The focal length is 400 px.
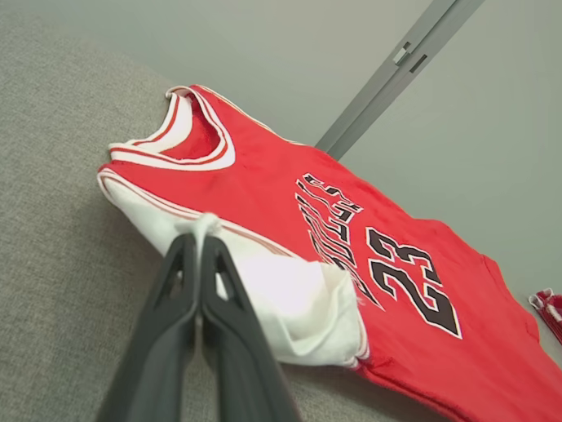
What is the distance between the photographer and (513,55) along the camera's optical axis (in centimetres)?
72.3

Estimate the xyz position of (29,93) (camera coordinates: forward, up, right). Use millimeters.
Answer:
(227, 74, -154)

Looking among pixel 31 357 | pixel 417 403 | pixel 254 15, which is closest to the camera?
pixel 31 357

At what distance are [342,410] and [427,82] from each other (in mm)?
643

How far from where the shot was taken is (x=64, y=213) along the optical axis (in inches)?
7.06

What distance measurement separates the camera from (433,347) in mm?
264

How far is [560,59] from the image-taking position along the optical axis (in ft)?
2.400

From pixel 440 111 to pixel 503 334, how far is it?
1.704 feet

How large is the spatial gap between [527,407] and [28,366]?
29.4 cm

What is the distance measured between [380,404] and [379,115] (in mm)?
608

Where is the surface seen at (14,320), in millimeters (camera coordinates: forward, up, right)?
(133, -42, -99)

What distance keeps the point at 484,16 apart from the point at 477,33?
2.4cm

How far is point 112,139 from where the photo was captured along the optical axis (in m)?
0.243

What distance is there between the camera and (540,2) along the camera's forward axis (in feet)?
2.223

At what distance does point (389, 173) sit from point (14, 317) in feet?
2.541

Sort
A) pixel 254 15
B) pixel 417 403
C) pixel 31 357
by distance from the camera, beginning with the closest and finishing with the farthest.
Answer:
pixel 31 357
pixel 417 403
pixel 254 15

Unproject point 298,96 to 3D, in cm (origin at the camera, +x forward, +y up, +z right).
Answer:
(72.7, 19.3, 2.8)

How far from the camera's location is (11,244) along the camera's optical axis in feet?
0.497

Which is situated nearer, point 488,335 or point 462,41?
point 488,335

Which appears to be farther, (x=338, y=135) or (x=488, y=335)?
(x=338, y=135)

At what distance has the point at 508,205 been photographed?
0.902 meters

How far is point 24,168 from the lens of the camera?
183mm
